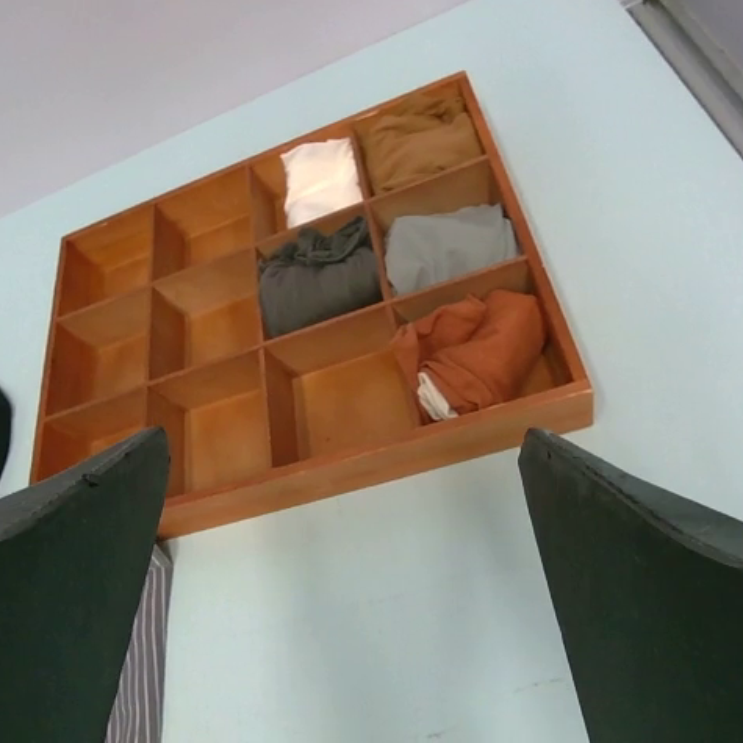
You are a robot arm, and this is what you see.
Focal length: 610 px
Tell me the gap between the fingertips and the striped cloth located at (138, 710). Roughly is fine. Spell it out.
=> Two hundred ninety-three millimetres
